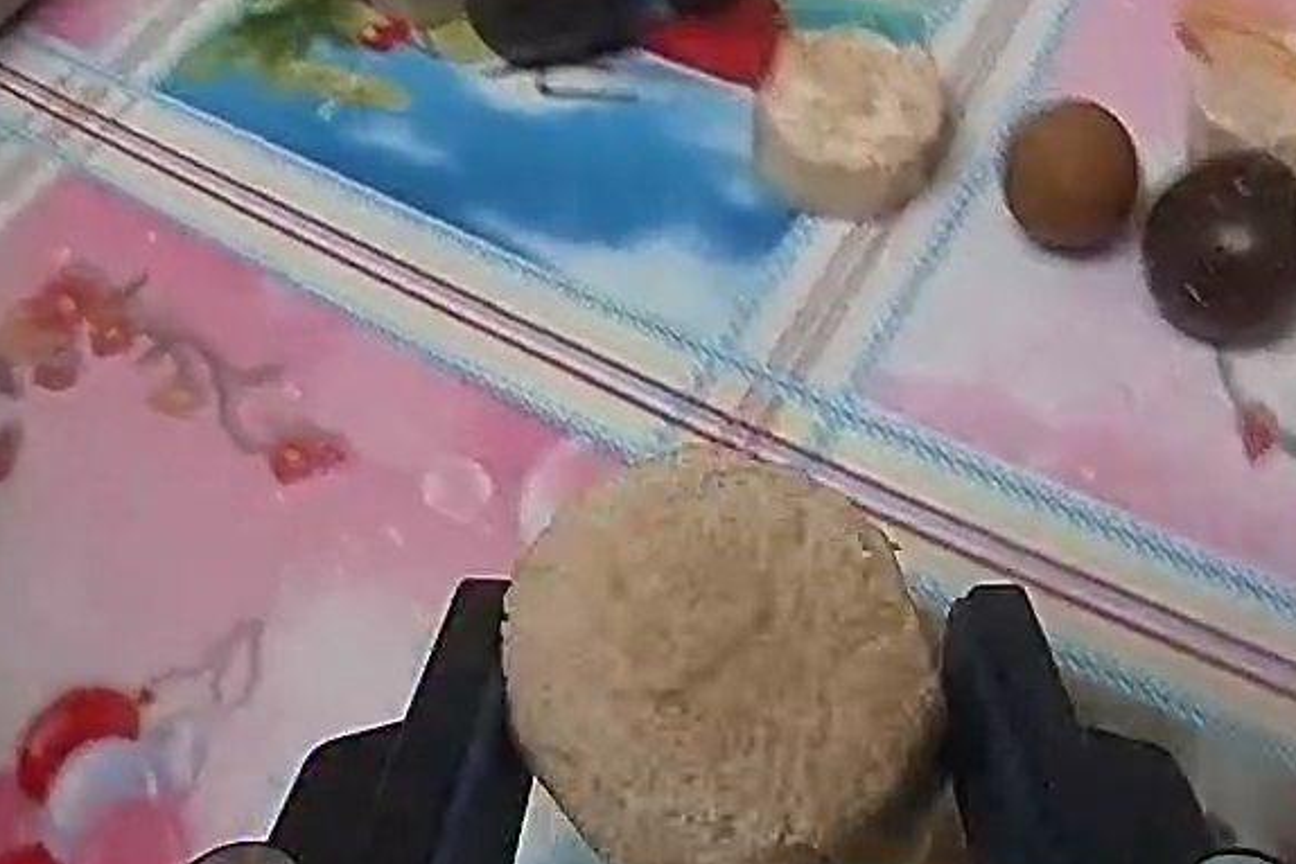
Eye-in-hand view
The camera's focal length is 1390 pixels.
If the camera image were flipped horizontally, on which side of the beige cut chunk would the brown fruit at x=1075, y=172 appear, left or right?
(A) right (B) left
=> (B) left
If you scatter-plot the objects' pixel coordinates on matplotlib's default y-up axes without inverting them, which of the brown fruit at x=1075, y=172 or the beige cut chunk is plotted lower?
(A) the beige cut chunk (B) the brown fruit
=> (B) the brown fruit
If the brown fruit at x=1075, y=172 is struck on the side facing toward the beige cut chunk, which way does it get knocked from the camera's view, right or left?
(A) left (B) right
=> (B) right
